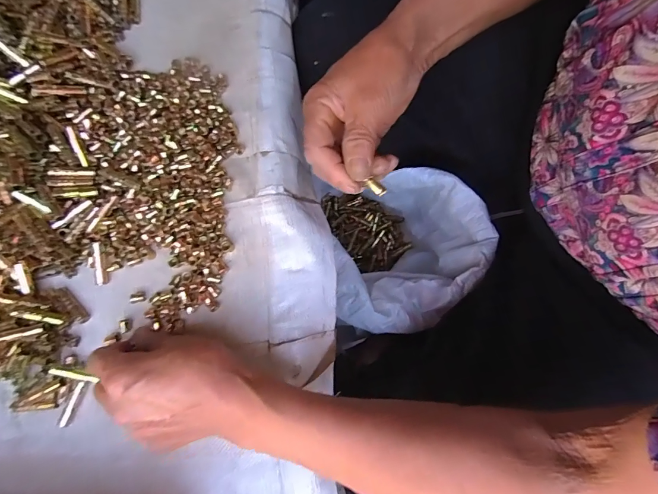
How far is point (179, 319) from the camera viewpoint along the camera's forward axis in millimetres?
314

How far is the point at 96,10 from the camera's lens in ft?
1.15

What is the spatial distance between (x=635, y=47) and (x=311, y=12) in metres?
0.30

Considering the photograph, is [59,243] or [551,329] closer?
[59,243]

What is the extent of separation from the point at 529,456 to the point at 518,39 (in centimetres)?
38.9

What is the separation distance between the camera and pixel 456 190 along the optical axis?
0.48 m

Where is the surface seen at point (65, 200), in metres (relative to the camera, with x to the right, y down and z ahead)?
(-0.242, -0.042, 0.326)

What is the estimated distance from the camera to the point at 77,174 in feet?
1.08

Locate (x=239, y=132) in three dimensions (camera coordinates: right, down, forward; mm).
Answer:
(-86, -110, 341)

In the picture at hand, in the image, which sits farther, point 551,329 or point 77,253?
point 551,329

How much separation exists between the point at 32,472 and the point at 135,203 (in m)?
0.25

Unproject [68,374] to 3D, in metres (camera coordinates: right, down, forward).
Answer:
(-0.224, 0.109, 0.306)

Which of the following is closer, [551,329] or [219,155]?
[219,155]

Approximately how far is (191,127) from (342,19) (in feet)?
0.71

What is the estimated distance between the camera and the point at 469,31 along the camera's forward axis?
0.30 m

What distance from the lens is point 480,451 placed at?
8.18 inches

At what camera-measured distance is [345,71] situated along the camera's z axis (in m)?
0.26

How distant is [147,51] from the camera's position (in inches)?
14.22

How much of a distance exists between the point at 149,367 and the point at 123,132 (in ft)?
0.75

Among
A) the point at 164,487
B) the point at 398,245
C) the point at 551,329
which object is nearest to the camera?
the point at 164,487

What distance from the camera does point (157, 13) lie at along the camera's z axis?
36.8 centimetres

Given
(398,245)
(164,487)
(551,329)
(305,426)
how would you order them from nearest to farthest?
(305,426)
(164,487)
(551,329)
(398,245)

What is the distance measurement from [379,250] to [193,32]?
17.29 inches
